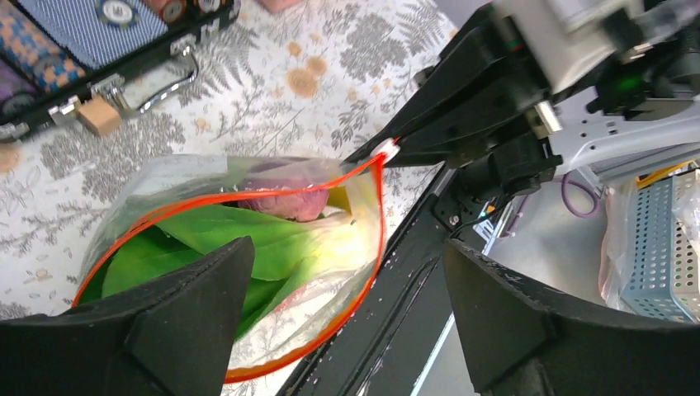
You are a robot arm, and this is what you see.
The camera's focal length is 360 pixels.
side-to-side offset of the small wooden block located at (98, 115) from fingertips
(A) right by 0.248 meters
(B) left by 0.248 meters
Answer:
B
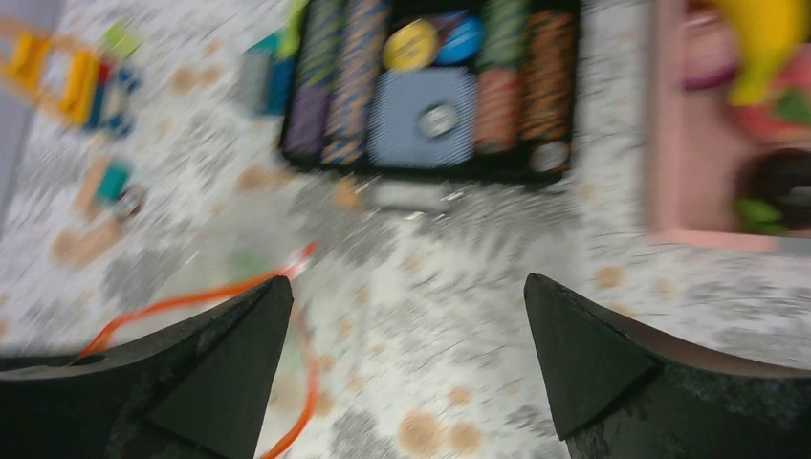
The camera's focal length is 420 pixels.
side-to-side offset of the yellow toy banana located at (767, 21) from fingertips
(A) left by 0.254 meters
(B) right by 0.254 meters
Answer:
B
